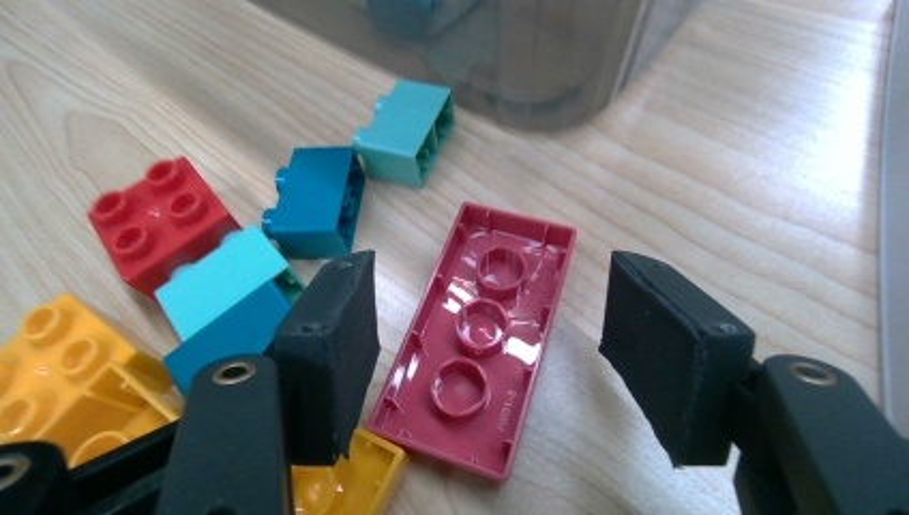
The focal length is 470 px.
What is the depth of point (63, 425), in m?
0.103
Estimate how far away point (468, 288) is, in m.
0.111
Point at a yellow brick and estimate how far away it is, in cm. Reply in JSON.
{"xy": [65, 363], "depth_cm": 10.9}
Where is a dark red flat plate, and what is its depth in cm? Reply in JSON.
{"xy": [483, 331], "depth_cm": 10.3}
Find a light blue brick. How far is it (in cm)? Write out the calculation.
Position in the image: (221, 290)
Edge pixels: (168, 315), (269, 243)
Span in pixels = sqrt((269 - 168)^2 + (315 - 243)^2) = 124 px
Physical span ≈ 3.1 cm
Distance = focal length * physical span / span in pixels = 470 * 3.1 / 124 = 11.8 cm
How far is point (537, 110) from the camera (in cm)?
14.6
